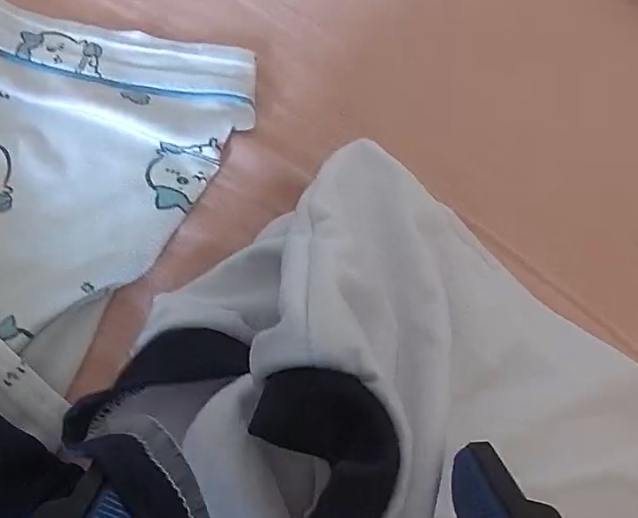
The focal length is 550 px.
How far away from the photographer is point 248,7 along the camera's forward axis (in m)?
0.268

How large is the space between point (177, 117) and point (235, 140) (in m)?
0.027

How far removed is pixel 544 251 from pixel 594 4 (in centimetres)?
33.3

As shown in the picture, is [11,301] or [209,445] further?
[11,301]

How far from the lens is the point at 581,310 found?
10.50 inches

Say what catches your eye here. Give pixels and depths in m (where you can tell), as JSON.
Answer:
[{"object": "navy collar", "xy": [333, 453]}, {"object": "pale blue cartoon-print garment", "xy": [19, 139], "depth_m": 0.185}, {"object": "white shirt", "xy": [516, 370]}]

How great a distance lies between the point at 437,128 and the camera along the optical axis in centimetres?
27.9

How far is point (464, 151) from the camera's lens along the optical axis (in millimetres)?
280

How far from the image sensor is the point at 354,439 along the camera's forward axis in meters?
0.123

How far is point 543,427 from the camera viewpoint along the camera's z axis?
0.640 ft

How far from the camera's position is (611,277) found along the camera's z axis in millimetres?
288

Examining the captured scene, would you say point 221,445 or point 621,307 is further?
point 621,307

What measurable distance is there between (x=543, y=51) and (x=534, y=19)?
1.49 inches

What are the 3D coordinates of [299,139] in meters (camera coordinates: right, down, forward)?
(-0.008, -0.053, 0.243)

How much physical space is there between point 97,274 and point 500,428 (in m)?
0.154

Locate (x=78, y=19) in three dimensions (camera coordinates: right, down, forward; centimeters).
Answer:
(-11.1, -11.5, 22.8)

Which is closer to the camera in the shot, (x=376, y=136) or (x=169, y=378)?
(x=169, y=378)

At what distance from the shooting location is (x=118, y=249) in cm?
18.5
